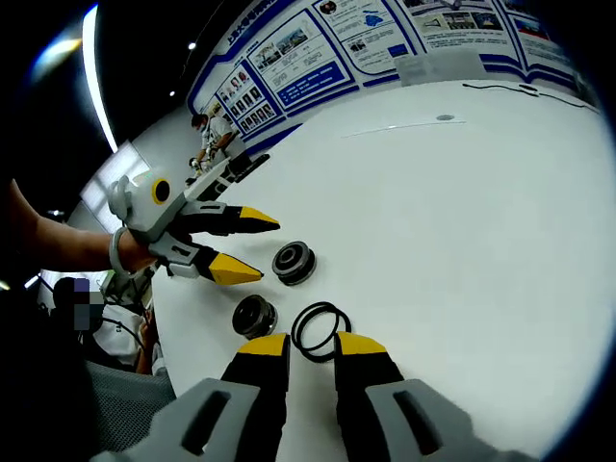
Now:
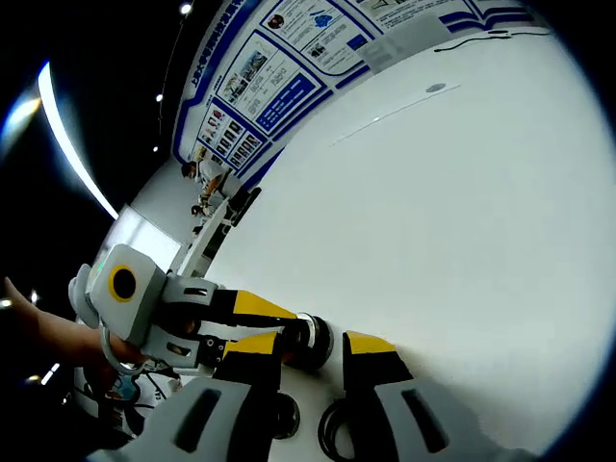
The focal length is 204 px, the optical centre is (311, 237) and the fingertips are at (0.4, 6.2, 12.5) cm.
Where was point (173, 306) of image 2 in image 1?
[188, 218]
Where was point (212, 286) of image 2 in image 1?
[223, 204]
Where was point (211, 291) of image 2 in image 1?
[223, 206]
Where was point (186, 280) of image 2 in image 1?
[201, 202]
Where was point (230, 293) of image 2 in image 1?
[236, 208]
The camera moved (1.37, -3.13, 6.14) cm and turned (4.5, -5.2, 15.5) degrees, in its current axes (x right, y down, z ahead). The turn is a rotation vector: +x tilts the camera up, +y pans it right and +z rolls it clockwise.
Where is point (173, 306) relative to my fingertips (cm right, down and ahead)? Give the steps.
Match in image 1: (188, 218)
Lens distortion: too large to triangulate
Depth ≈ 13.7 cm
Right of the camera ≈ -11.8 cm
Down from the camera ≈ 5.9 cm
From the fingertips = (right, down, depth) - fingertips = (-11.8, 5.9, 13.7) - (0.4, 6.2, 12.5) = (-12.2, -0.3, 1.2) cm
Between the fingers? no
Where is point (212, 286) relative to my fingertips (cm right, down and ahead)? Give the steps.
Match in image 1: (223, 204)
Lens distortion: too large to triangulate
Depth ≈ 14.8 cm
Right of the camera ≈ -8.1 cm
Down from the camera ≈ 4.0 cm
From the fingertips = (right, down, depth) - fingertips = (-8.1, 4.0, 14.8) - (0.4, 6.2, 12.5) = (-8.5, -2.2, 2.3) cm
Between the fingers? no
